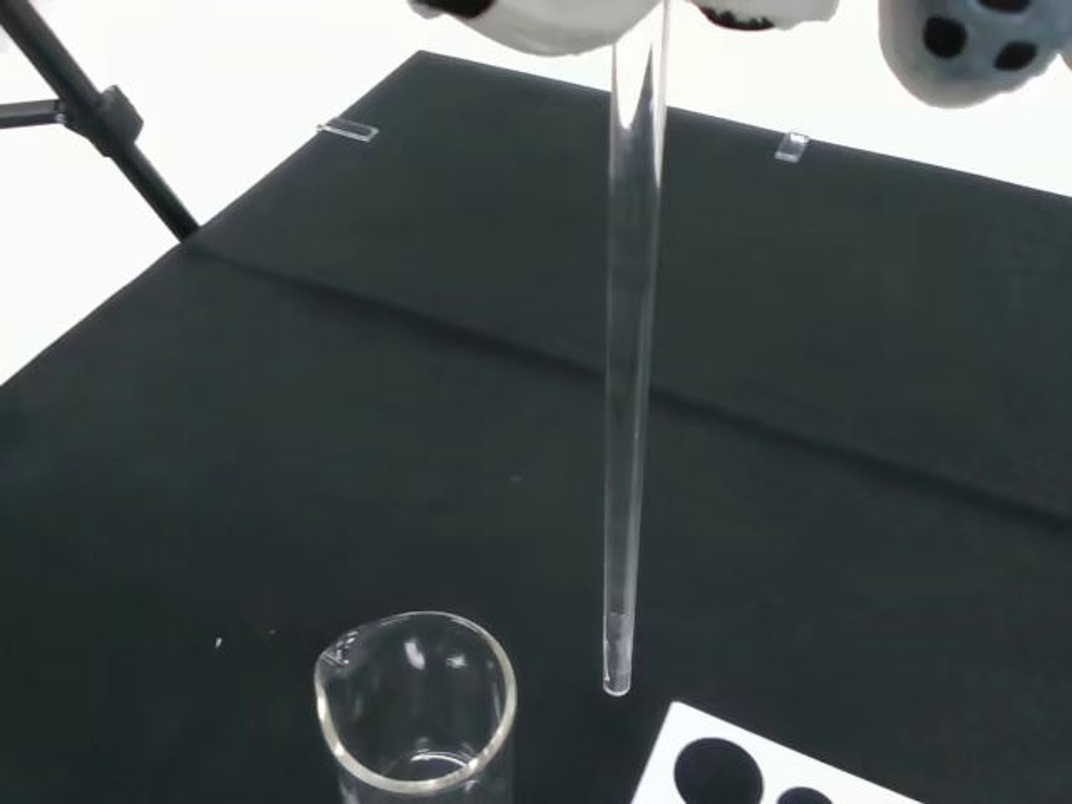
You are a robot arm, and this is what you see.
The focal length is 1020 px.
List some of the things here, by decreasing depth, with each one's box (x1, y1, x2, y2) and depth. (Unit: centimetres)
black tripod stand: [0, 0, 198, 240]; 66.2 cm
clear glass beaker: [315, 611, 518, 804]; 40.2 cm
white rack with holes: [633, 702, 918, 804]; 36.0 cm

